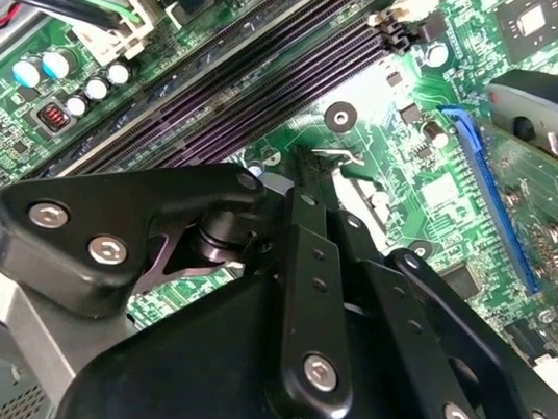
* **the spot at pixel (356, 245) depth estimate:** 11.4 cm
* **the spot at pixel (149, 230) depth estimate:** 8.2 cm
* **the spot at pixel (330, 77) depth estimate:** 13.9 cm
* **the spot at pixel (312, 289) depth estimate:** 8.3 cm
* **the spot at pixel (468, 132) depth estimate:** 14.2 cm
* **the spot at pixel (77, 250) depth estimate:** 6.8 cm
